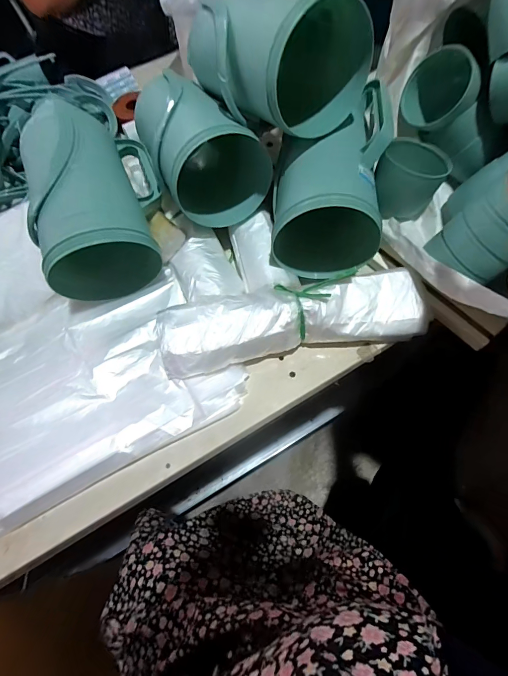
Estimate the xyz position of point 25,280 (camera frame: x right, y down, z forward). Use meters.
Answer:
(-0.395, -0.100, 0.615)

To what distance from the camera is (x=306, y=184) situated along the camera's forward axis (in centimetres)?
52.8

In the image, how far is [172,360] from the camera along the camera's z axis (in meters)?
0.518

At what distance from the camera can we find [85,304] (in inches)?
23.44

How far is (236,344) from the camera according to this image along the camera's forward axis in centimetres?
51.7

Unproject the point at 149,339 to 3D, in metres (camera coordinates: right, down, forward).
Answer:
(-0.164, 0.002, 0.559)

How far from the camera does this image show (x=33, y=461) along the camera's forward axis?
0.496m

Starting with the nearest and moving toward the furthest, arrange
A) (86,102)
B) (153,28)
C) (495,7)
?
1. (495,7)
2. (86,102)
3. (153,28)

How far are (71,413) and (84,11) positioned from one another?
3.879 feet

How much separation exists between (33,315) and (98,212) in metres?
0.209

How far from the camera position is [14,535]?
0.481 m

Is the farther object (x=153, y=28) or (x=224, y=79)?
(x=153, y=28)

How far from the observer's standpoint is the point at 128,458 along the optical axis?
0.501 metres

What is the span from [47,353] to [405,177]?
0.617 meters

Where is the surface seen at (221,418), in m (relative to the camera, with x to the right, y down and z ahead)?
(-0.047, 0.118, 0.526)

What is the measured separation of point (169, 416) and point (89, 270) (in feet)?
0.792

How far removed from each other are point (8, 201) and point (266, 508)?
0.846 meters

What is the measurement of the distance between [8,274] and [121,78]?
24.79 inches

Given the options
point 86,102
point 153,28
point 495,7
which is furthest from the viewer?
point 153,28

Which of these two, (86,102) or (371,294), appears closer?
(371,294)

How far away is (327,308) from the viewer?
0.524 meters

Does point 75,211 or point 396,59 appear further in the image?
point 396,59

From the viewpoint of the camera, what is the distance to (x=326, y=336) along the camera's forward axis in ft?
1.753
